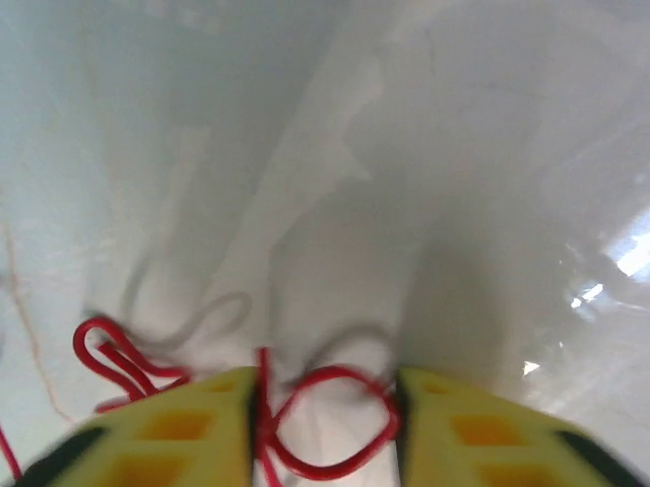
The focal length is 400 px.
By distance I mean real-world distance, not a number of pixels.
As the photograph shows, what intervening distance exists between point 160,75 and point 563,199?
8.0cm

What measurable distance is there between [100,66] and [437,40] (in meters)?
0.068

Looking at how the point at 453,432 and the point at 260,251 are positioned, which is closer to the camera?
the point at 453,432

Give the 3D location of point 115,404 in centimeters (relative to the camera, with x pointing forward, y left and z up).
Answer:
(12.4, 6.5, -5.0)

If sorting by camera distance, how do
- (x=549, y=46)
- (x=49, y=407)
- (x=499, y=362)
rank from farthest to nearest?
(x=49, y=407)
(x=499, y=362)
(x=549, y=46)

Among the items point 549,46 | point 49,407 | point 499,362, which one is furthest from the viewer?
point 49,407

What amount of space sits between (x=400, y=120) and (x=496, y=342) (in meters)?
0.048

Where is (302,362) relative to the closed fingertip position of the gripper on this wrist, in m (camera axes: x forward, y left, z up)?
(0.003, 0.006, 0.005)

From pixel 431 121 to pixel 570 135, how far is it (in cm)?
2.2

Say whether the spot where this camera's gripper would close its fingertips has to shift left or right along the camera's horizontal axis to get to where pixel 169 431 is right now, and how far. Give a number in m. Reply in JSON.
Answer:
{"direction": "left", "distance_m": 0.030}

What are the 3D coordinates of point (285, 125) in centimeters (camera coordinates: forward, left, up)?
(7.7, 0.7, 2.3)

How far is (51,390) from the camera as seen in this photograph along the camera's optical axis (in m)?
0.130

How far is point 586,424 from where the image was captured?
0.081 m

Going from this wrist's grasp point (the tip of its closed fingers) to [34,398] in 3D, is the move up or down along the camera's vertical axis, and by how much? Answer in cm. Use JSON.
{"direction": "down", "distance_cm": 1.9}

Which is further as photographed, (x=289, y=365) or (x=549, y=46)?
(x=289, y=365)

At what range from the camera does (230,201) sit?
8.6 cm

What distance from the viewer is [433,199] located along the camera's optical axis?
2.91 inches

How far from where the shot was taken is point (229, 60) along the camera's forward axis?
75 mm

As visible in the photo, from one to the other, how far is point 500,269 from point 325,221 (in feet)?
0.114

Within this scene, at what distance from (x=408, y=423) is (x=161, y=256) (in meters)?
0.068

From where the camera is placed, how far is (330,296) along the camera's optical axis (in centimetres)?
8.8

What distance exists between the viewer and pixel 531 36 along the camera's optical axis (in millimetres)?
61

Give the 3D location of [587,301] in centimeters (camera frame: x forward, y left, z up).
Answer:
(7.3, -4.9, -1.1)

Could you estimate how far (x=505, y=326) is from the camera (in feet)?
0.259

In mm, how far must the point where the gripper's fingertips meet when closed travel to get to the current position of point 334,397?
6

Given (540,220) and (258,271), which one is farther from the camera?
(258,271)

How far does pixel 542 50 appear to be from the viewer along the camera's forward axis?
0.201ft
